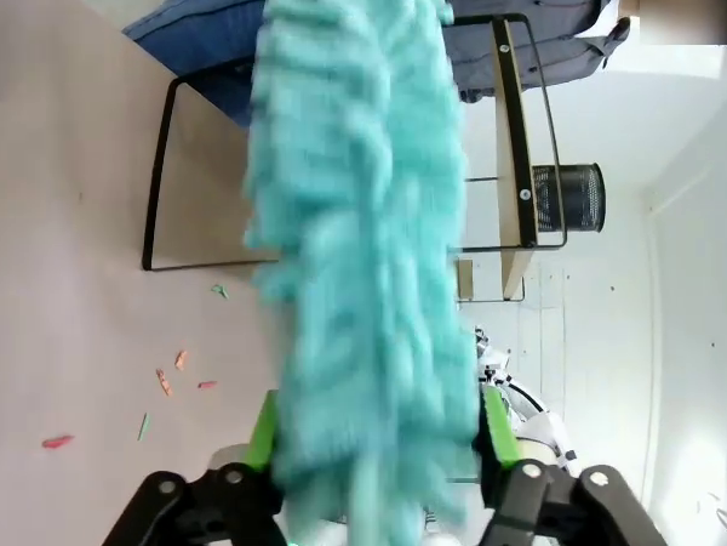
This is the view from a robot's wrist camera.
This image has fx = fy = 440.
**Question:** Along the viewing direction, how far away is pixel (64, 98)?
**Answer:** 27.8 cm

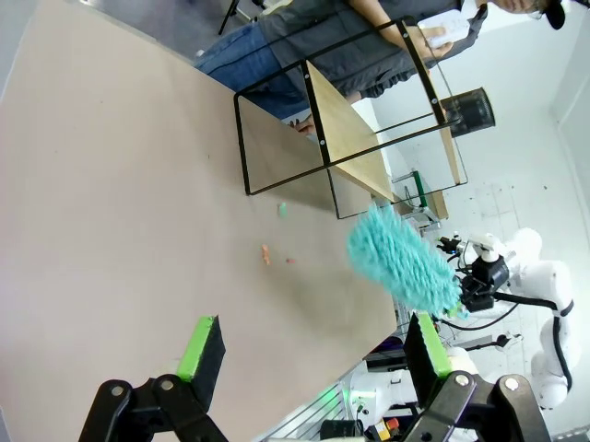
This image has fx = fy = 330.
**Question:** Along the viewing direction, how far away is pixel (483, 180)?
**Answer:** 325.1 cm

